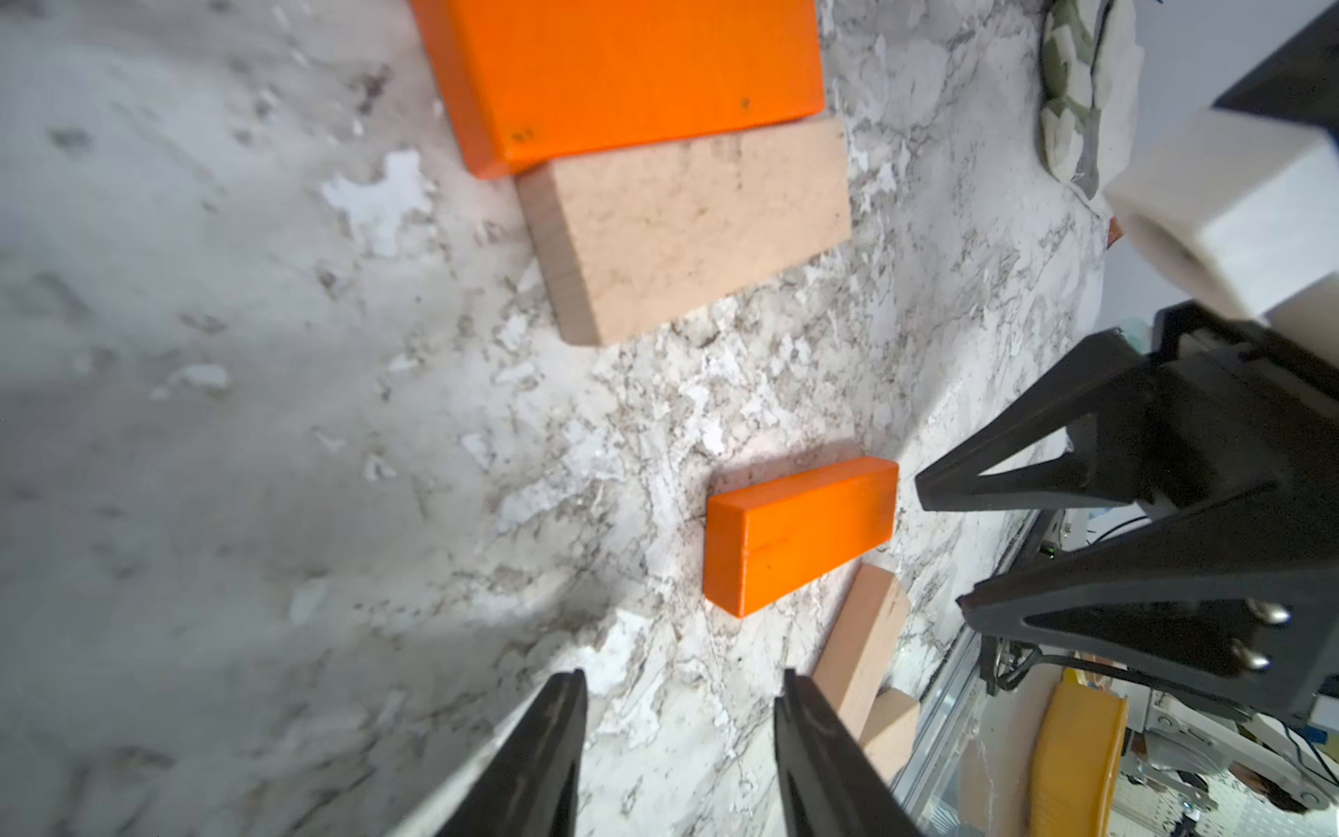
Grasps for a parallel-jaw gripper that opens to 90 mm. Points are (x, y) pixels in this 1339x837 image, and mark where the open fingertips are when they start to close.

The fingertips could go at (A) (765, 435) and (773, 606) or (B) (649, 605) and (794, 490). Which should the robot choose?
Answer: A

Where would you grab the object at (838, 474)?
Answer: [[773, 632], [819, 400]]

